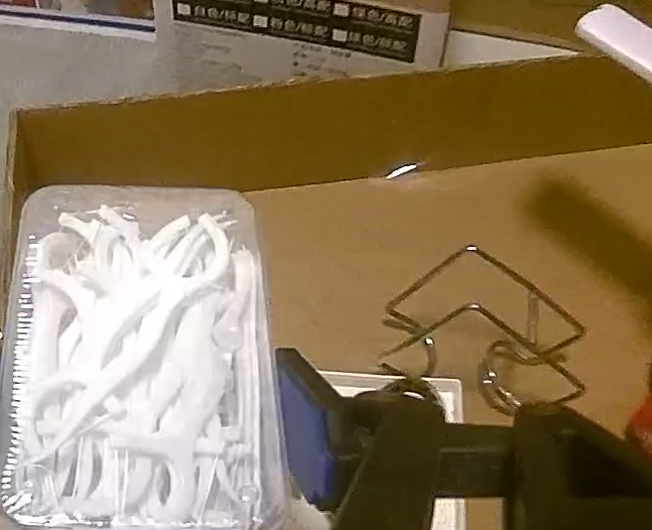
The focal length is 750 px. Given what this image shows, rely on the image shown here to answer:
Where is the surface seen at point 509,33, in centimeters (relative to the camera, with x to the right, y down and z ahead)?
(12.1, -14.1, 45.2)

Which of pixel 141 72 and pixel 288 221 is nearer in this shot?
pixel 288 221

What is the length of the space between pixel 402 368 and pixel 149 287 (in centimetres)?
16.8

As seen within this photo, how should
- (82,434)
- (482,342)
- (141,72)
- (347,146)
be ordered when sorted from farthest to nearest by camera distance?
(141,72) → (347,146) → (482,342) → (82,434)

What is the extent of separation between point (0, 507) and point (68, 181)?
0.22m

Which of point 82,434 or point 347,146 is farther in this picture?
point 347,146

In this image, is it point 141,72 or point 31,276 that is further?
point 141,72

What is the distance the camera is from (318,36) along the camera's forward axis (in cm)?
31.5

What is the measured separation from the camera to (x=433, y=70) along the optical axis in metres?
0.32

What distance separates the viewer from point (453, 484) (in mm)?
100

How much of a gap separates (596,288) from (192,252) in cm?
23.6

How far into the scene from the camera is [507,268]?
335mm

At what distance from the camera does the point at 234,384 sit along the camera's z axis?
0.457 ft

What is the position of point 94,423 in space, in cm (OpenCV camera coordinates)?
(-4.1, 2.9, 12.9)

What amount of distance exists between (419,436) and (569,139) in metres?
0.31

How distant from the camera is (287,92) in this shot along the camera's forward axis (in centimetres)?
30.3

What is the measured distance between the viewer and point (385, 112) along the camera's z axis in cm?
32.6

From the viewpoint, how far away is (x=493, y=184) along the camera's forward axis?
36.5cm

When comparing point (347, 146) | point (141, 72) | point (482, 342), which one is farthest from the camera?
point (141, 72)

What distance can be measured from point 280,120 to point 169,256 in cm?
17.1

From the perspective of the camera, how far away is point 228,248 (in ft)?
0.52

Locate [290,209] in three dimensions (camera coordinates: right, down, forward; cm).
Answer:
(-1.6, -2.5, 34.2)

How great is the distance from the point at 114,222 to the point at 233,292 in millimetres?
31
